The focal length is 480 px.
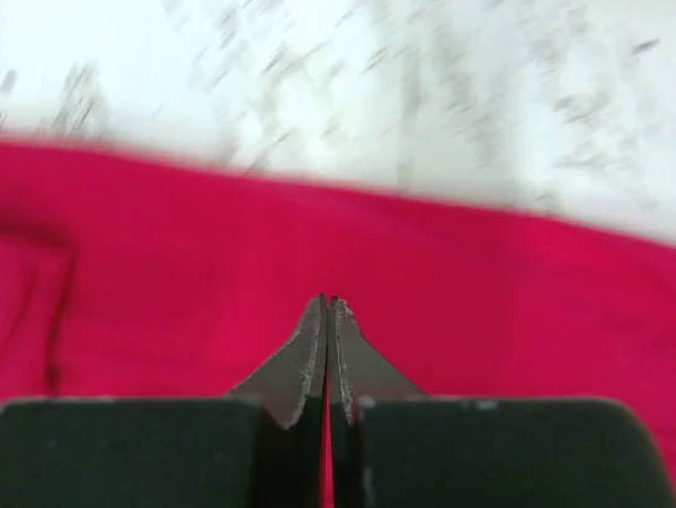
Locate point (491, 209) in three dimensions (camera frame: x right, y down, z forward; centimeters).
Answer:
(7.3, -2.1, 22.9)

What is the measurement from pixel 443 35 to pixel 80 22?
6.79 inches

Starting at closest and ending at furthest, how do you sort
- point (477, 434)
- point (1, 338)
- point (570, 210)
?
point (477, 434), point (1, 338), point (570, 210)

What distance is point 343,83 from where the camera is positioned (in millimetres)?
229

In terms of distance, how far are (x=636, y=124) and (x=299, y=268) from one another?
18.9 centimetres

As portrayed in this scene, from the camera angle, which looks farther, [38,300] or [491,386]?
[491,386]

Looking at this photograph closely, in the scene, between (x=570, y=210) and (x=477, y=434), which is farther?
(x=570, y=210)

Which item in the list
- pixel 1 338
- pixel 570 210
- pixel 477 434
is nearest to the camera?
pixel 477 434

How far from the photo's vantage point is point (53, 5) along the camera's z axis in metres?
0.215

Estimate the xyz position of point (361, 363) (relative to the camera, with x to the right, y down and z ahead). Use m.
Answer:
(0.005, 0.021, 0.094)

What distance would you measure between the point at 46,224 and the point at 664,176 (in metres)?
0.297

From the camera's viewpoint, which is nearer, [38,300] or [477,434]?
[477,434]

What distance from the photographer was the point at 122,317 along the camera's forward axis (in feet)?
0.663

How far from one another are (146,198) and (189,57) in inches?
2.79

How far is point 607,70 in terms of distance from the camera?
246 millimetres

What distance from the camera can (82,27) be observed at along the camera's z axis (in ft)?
0.709

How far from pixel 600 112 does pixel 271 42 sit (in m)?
0.170

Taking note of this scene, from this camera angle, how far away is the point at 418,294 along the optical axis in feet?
0.725

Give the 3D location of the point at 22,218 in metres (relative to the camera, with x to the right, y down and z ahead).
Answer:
(-0.134, -0.015, 0.201)

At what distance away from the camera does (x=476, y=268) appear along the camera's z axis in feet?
0.740

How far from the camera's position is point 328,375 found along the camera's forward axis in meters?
0.091

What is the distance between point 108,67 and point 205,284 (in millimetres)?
111

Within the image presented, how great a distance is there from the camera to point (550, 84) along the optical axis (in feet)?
0.793
